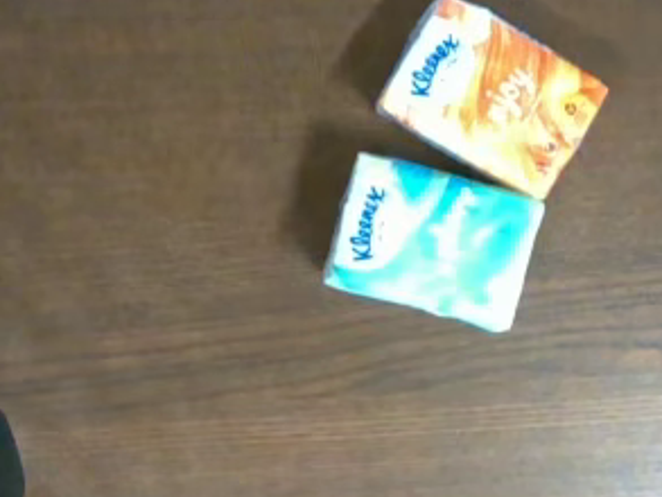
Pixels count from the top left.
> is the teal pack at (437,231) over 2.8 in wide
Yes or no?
no
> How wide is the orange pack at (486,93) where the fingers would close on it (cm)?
Probably around 7.6 cm.
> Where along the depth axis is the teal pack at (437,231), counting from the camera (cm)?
Its depth is about 27.3 cm.
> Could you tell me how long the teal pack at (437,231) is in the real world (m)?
It's about 0.071 m long.
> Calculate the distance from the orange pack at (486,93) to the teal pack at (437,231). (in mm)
About 56 mm, straight-line.
